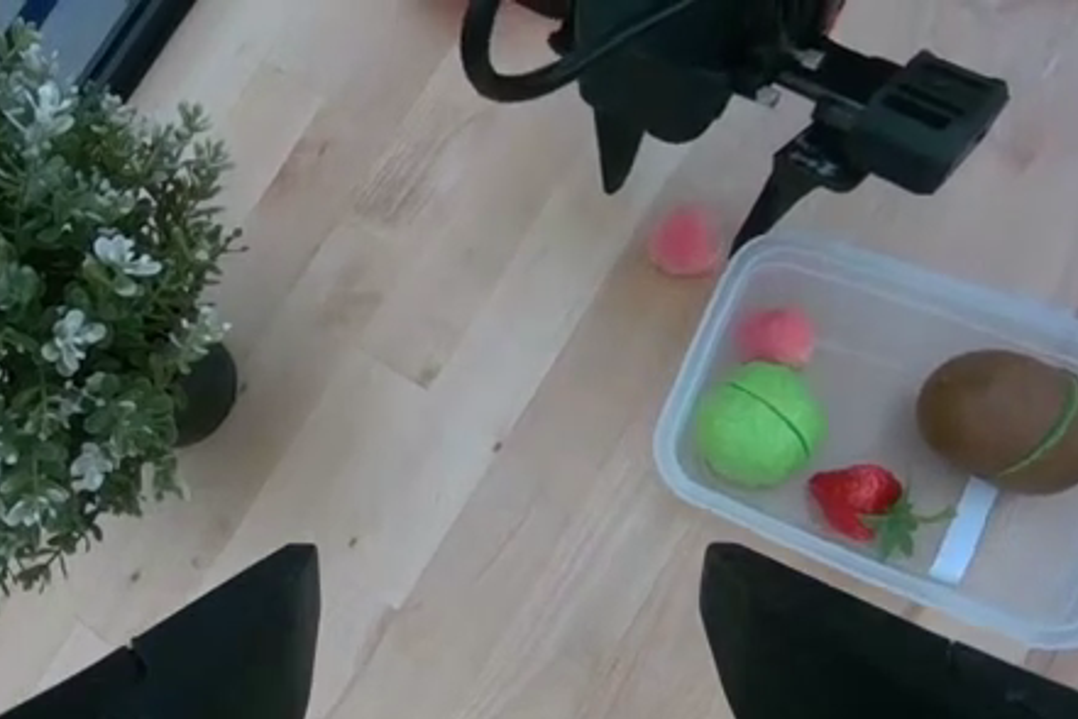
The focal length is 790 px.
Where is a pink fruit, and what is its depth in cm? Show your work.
Pixel: (776, 328)
Edges: (737, 338), (812, 338)
Apparent span = 812 - 737 = 75 px
True span: about 3.2 cm
Depth = focal length * true span / apparent span = 790 * 3.2 / 75 = 33.7 cm
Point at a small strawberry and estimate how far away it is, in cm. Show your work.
Pixel: (859, 492)
Edges: (819, 473), (913, 534)
Apparent span = sqrt((913 - 819)^2 + (534 - 473)^2) = 112 px
True span: about 4.5 cm
Depth = focal length * true span / apparent span = 790 * 4.5 / 112 = 31.7 cm
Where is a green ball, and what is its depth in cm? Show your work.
Pixel: (761, 414)
Edges: (710, 463), (808, 389)
Apparent span = sqrt((808 - 710)^2 + (463 - 389)^2) = 123 px
True span: about 4.9 cm
Depth = focal length * true span / apparent span = 790 * 4.9 / 123 = 31.5 cm
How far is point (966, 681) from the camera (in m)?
0.066
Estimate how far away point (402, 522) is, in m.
0.386
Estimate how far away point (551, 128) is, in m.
0.409
